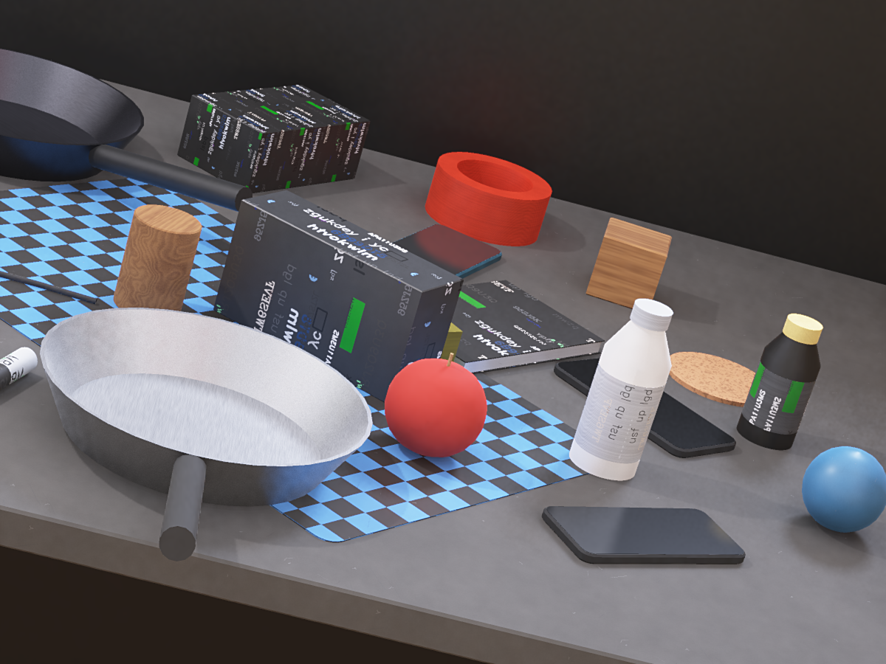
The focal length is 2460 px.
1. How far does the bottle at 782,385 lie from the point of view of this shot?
That's 2.01 meters.
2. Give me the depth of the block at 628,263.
Somewhere near 2.23 meters.
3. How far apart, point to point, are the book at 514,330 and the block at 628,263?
About 0.20 meters.
